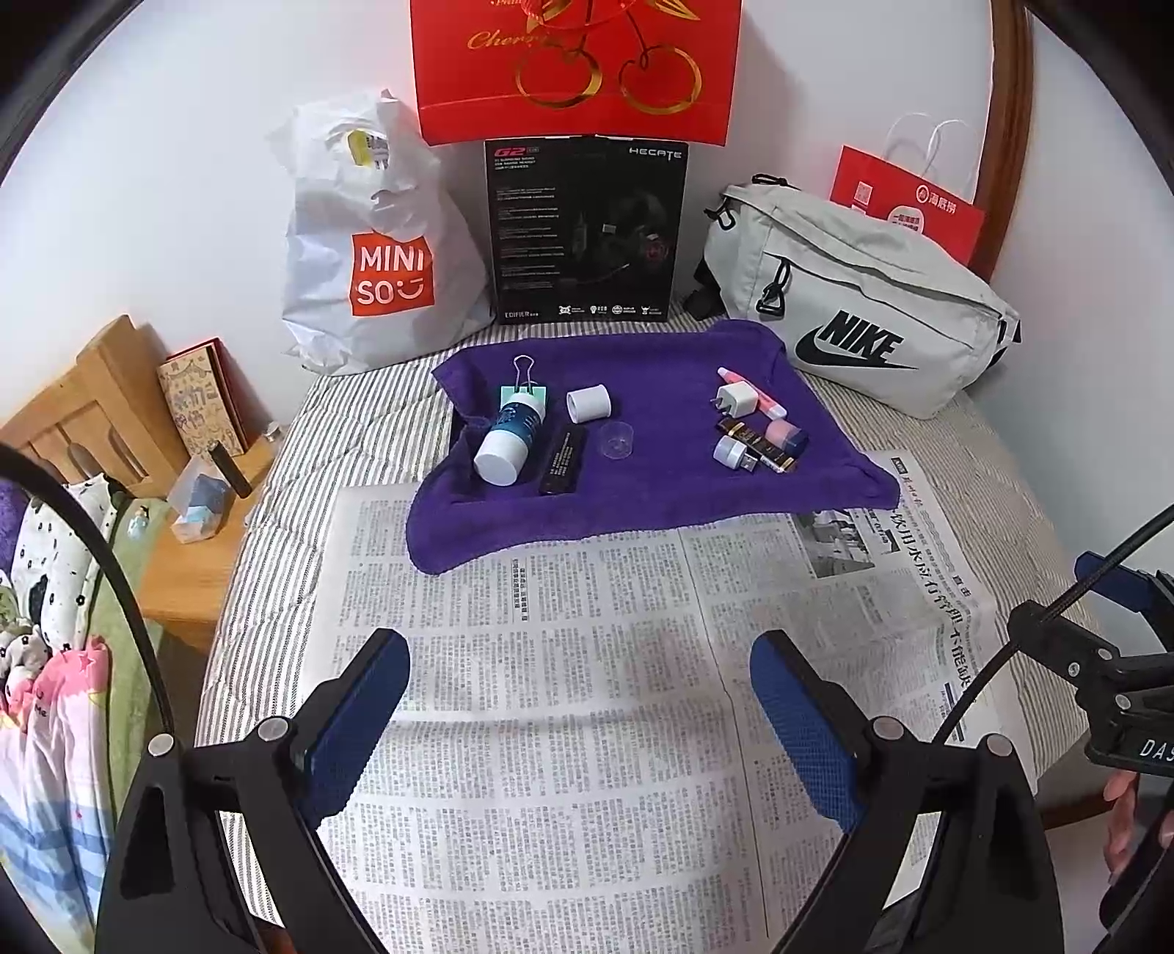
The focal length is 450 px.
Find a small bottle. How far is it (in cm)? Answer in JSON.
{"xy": [499, 461], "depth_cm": 32.6}
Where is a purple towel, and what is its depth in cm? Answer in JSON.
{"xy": [662, 382], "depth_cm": 43.3}
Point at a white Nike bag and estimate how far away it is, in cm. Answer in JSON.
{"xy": [866, 303], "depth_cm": 37.5}
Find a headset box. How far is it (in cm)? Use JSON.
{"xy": [585, 213], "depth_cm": 40.6}
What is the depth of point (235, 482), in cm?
54.7
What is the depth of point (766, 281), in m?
0.413
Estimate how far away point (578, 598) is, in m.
0.295
